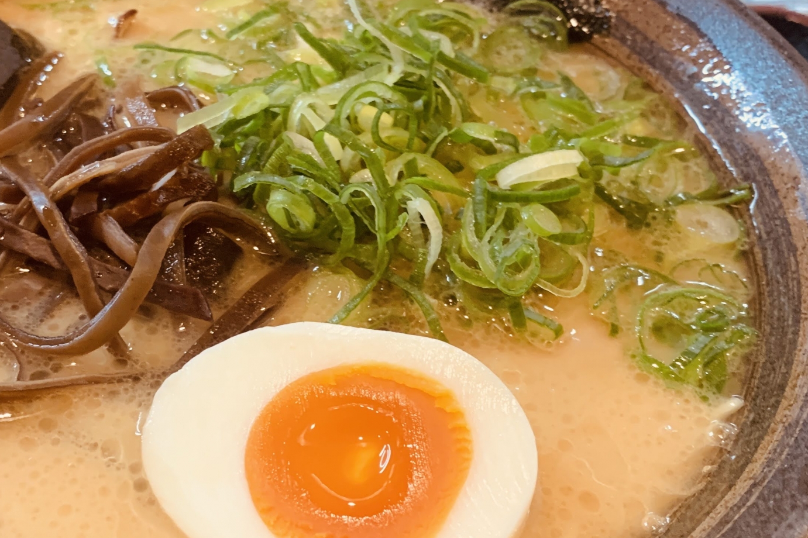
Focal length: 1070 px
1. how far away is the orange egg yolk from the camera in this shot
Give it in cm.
15.4 cm.
